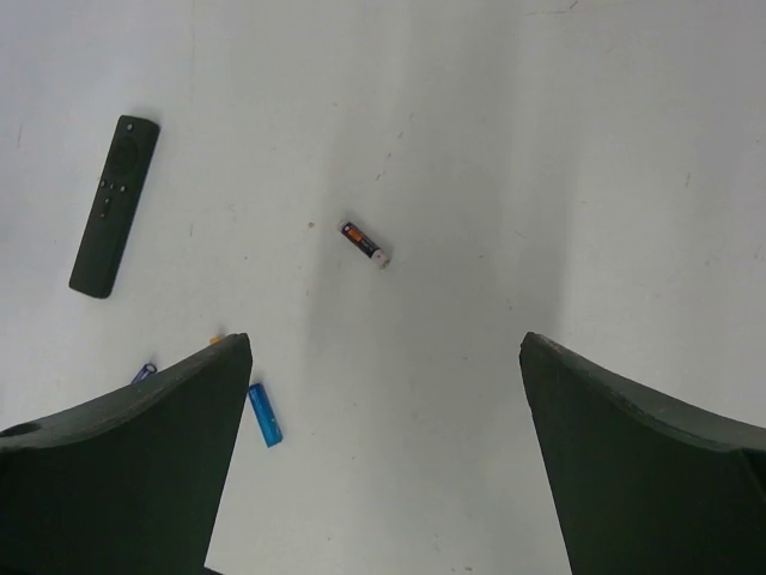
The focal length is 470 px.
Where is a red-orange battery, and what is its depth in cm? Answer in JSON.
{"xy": [347, 228], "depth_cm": 30.8}
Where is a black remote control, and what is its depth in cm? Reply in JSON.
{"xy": [104, 238], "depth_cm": 37.6}
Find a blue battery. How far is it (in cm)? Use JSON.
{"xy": [265, 413], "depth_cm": 31.6}
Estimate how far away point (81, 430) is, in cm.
7.4
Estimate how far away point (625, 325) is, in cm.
25.4
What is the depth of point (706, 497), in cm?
6.3
